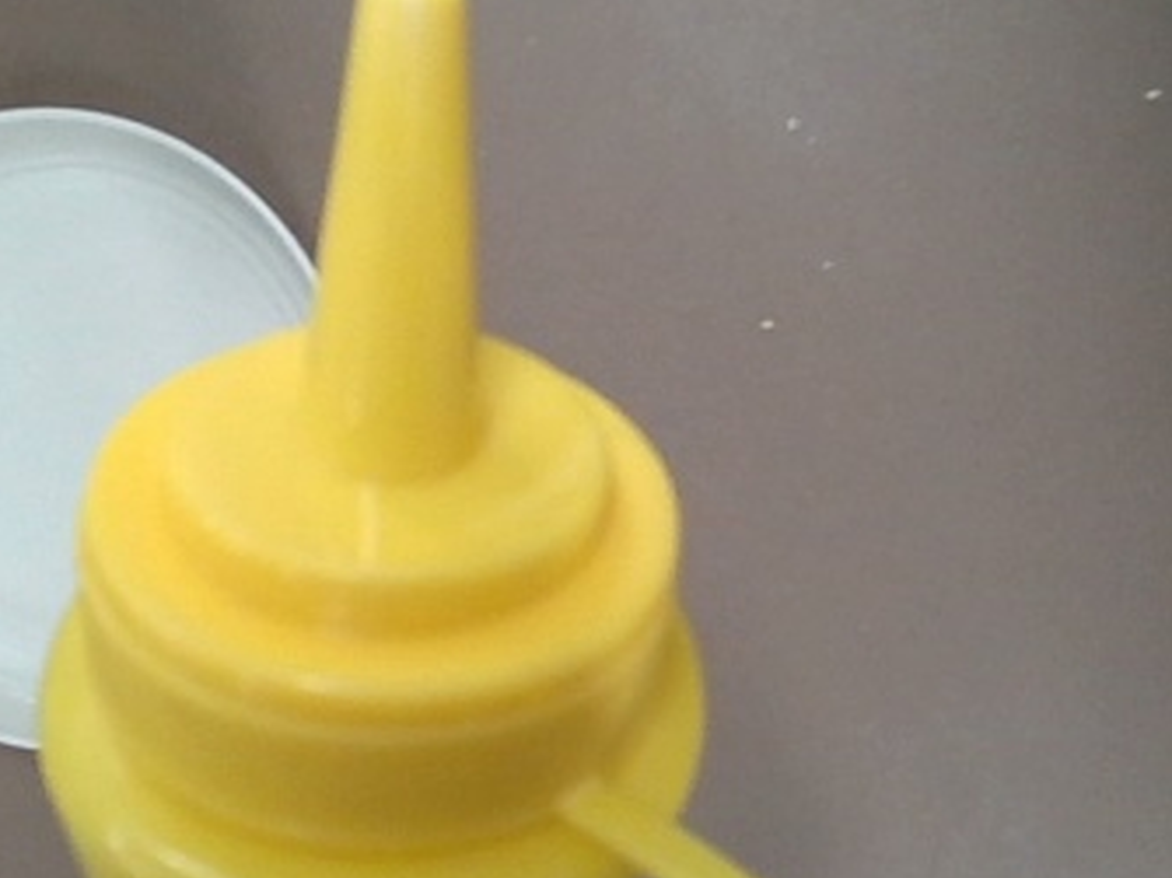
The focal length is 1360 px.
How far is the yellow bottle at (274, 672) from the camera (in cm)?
9.4
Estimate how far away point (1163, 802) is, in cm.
40.8
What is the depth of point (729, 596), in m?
0.41
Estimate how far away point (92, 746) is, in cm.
8.9
